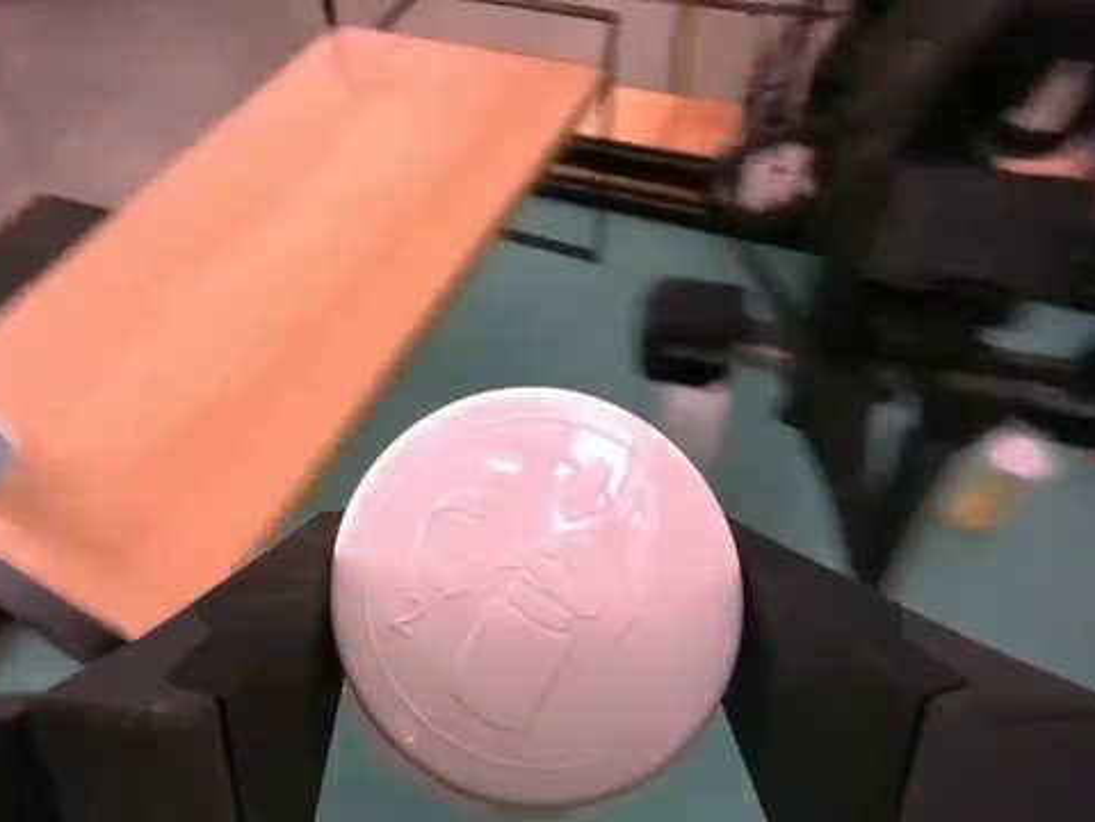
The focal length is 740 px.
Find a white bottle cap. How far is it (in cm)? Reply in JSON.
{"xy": [537, 585], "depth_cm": 8.5}
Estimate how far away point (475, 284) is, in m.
0.549
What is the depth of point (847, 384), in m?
0.259
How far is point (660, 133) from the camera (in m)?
0.620
